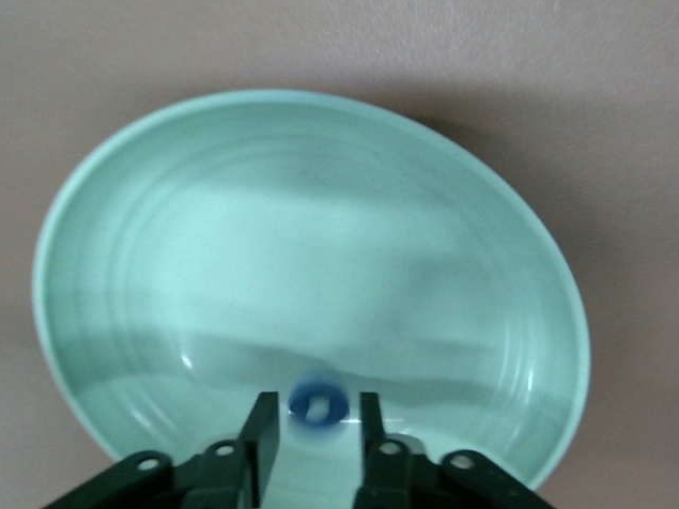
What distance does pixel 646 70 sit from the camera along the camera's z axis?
11.7 cm

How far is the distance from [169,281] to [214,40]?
91 millimetres

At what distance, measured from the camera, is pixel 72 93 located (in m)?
0.147

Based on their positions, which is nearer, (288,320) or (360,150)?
(360,150)

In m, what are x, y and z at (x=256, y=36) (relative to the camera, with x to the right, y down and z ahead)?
(-0.026, -0.068, 0.130)

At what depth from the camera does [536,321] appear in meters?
0.140

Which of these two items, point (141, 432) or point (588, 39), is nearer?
point (588, 39)

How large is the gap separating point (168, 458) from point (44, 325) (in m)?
0.083

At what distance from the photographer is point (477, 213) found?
0.129 meters

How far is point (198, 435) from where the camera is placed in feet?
0.638

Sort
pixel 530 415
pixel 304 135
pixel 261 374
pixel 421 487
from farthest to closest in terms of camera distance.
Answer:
pixel 261 374
pixel 530 415
pixel 304 135
pixel 421 487

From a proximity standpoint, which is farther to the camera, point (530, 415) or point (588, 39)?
point (530, 415)

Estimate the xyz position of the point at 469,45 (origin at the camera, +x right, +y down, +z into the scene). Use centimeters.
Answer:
(3.9, -6.2, 12.2)

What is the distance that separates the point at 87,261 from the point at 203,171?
0.194ft

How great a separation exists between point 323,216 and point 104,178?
72 millimetres

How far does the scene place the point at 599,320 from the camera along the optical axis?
15.0cm

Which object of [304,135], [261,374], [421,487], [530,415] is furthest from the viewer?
[261,374]

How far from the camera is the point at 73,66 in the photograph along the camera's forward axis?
0.143 m

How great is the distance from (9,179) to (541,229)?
0.195 m

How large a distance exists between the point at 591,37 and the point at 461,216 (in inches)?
2.41

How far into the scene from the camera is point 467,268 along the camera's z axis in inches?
5.69

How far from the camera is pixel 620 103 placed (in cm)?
12.2

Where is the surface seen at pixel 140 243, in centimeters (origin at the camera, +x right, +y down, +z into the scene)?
(-7.6, -0.4, 15.9)
